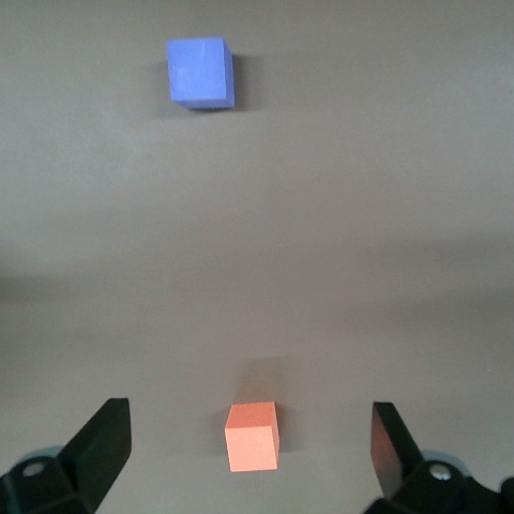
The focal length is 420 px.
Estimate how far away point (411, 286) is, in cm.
53.4
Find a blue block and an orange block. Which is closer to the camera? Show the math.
Blue block: at (199, 61), depth ≈ 42.6 cm
Orange block: at (252, 433), depth ≈ 52.2 cm
Comparison: 42.6 < 52.2
Answer: blue block
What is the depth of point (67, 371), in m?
0.573
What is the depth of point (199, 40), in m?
0.422
